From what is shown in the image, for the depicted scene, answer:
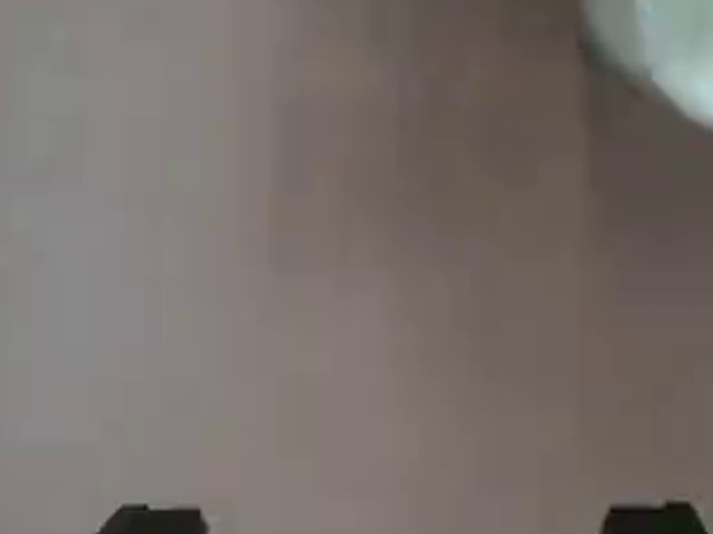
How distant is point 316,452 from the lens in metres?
0.360

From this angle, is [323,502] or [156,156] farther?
[323,502]

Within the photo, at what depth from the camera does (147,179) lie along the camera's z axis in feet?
1.071

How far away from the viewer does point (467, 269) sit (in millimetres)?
344

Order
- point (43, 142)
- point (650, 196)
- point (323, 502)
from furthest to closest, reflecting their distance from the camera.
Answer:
point (323, 502) → point (650, 196) → point (43, 142)

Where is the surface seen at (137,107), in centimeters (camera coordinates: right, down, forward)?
(-7.3, -5.5, 32.0)

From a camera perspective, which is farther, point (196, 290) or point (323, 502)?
point (323, 502)

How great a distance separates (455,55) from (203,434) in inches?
6.67

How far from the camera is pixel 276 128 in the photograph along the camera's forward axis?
0.325 m

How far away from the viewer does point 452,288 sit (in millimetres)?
346

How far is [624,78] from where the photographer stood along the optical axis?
322mm

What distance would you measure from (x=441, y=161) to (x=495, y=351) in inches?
3.10

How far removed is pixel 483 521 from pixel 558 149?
156mm

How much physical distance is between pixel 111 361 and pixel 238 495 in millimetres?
72

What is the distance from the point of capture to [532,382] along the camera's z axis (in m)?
0.359

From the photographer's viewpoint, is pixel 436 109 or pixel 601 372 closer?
pixel 436 109

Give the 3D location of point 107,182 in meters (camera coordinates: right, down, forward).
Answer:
(-0.085, -0.029, 0.326)

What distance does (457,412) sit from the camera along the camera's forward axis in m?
0.360

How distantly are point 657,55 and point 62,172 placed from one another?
20.2 centimetres

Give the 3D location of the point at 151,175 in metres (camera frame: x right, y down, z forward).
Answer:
(-0.070, -0.032, 0.326)

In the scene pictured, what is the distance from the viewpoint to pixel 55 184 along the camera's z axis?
1.065ft

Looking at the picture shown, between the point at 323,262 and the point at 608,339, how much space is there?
11.8 centimetres

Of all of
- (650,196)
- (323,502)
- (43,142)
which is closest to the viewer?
(43,142)
